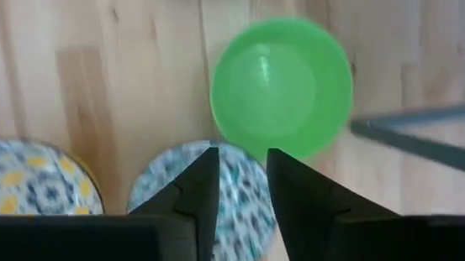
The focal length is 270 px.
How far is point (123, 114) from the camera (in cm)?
25.2
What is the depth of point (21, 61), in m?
0.237
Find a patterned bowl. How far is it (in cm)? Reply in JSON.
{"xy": [246, 220], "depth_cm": 24.8}
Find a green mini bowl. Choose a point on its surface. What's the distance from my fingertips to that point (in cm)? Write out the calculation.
Where the fingertips would meet: at (242, 160), depth ≈ 10.9 cm
Green mini bowl: at (282, 86), depth ≈ 26.3 cm
Ahead = object depth − fingertip depth = 26.3 − 10.9 = 15.4 cm
Right of the fingertips ≈ 5.3 cm
Down from the fingertips ≈ -4.5 cm
Distance = √(ahead² + right² + down²) = √(15.4² + 5.3² + (-4.5)²) = 16.9 cm
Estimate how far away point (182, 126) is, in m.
0.259
